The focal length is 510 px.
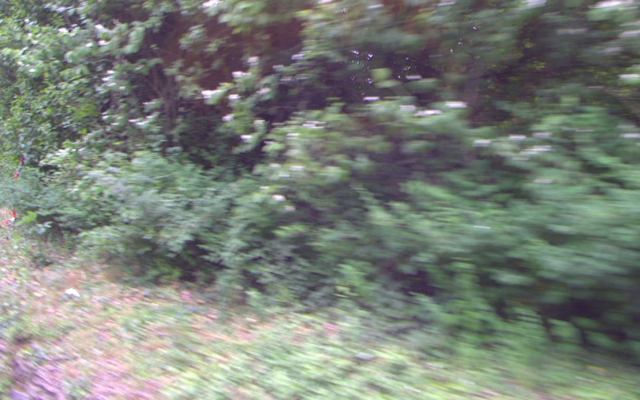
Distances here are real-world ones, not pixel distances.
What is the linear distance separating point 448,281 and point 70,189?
4.46m

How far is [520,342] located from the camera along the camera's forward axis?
285 centimetres

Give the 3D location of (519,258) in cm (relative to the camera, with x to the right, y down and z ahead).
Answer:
(110, 31, 272)

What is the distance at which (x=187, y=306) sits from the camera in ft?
13.0

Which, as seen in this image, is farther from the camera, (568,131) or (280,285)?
(280,285)

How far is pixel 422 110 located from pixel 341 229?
1214 millimetres

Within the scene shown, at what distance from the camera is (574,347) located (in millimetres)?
2499

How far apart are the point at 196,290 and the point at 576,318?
9.80 ft

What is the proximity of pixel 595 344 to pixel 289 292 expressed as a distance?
82.2 inches

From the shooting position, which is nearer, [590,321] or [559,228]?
[559,228]

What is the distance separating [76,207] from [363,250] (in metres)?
3.27

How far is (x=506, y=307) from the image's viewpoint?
300 cm

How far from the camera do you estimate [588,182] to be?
2990 millimetres

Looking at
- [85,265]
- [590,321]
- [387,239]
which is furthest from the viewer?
[85,265]

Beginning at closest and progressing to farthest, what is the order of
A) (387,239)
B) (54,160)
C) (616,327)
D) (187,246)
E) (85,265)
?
(616,327) < (387,239) < (187,246) < (85,265) < (54,160)

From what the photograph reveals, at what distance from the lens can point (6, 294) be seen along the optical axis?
4.30 meters

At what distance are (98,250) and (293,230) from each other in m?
1.83

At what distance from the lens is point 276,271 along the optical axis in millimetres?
4574

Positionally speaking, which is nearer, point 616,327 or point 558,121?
point 616,327

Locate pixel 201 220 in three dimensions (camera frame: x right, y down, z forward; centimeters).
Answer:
(-99, 17, 435)

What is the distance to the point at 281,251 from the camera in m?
3.87

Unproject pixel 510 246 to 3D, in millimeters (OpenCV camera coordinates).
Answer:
(1058, 249, 2762)

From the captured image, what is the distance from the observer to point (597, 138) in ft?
10.2
